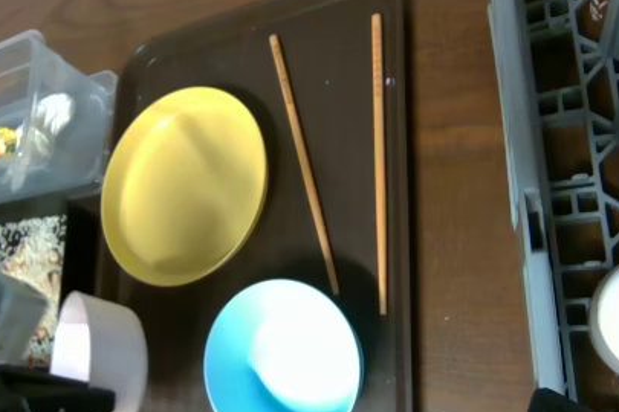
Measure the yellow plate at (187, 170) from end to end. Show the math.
True size ~ 18.1 cm
Edges: (160, 285), (209, 89)
Size in pixels = sqrt((209 - 160)**2 + (285 - 89)**2) = 202 px
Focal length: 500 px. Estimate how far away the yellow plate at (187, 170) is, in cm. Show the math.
Depth = focal length * true size / size in pixels = 500 * 18.1 / 202 = 44.8 cm
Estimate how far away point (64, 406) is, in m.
0.302
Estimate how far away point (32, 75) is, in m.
0.442
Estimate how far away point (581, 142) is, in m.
0.304
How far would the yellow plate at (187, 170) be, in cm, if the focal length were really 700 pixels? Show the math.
Depth = focal length * true size / size in pixels = 700 * 18.1 / 202 = 62.7 cm
